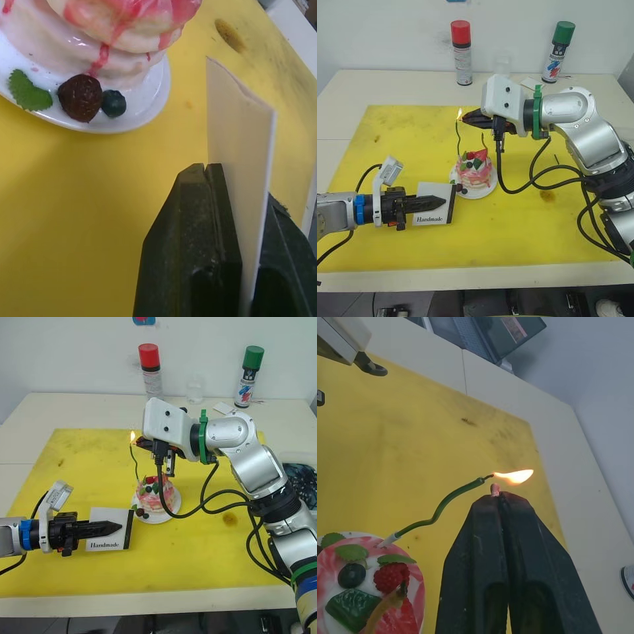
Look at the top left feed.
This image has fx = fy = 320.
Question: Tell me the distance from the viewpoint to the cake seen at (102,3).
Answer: about 10.8 centimetres

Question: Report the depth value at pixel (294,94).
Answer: about 33.2 centimetres

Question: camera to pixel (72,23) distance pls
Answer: about 11.5 centimetres

